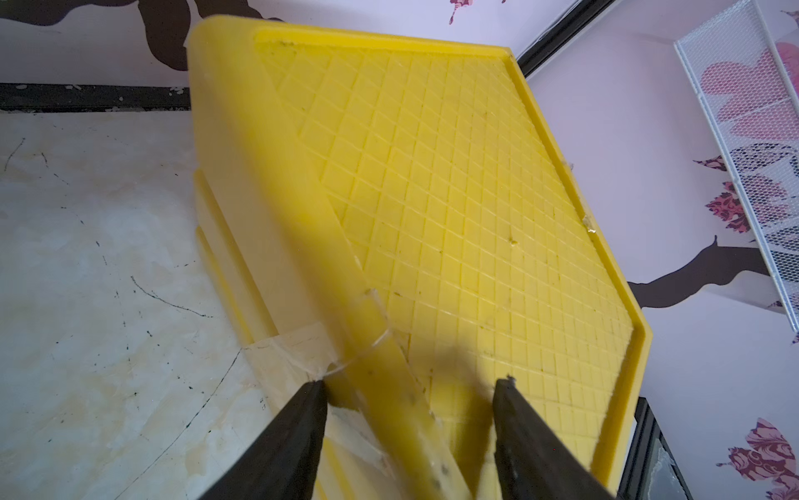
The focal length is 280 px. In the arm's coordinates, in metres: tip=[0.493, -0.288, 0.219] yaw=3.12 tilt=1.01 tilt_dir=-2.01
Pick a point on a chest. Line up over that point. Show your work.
Chest: pixel (453, 173)
Where the gripper would land: (403, 397)
Gap right in the image ≈ 0.011 m
Gap up in the image ≈ 0.078 m
Image right, in the arm's axes = (cos(yaw), sin(yaw)) = (cos(3.12), sin(3.12)) = (-1.000, 0.022)
Image up, in the arm's axes = (-sin(yaw), cos(yaw)) = (-0.022, -1.000)
Move = gap right × image right + gap up × image up = 0.011 × (-1.000, 0.022) + 0.078 × (-0.022, -1.000) = (-0.013, -0.078) m
Target = tip + move = (0.493, -0.288) + (-0.013, -0.078) = (0.480, -0.366) m
Distance to move = √((-0.013)² + (-0.078)²) = 0.079 m
Already lined up (within 0.02 m)? 0.079 ≥ 0.02, so no
